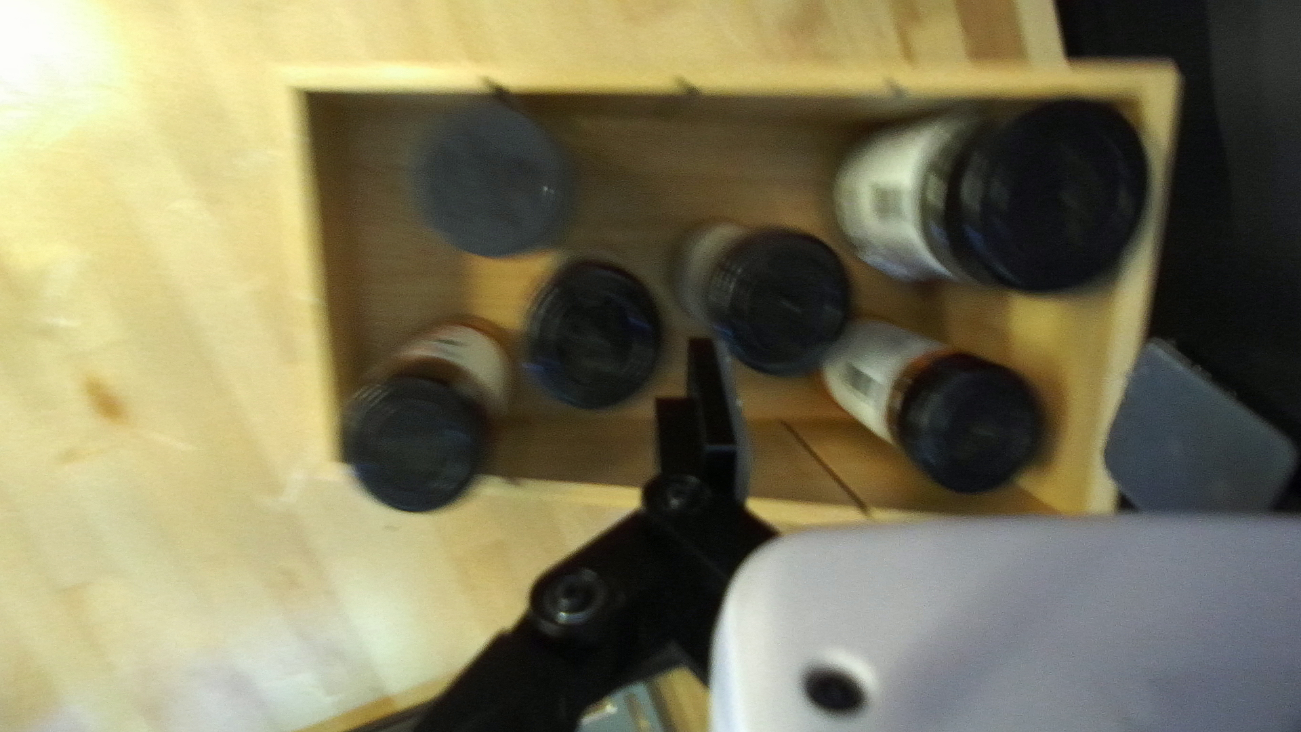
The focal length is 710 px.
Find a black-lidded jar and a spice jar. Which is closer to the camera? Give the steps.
Black-lidded jar: pixel (593, 314), depth ≈ 21.0 cm
Spice jar: pixel (942, 402), depth ≈ 23.2 cm
Compare the depths: 21.0 < 23.2
Closer to the camera: black-lidded jar
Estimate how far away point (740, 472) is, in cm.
12.4
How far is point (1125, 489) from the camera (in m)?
0.15
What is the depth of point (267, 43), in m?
0.29
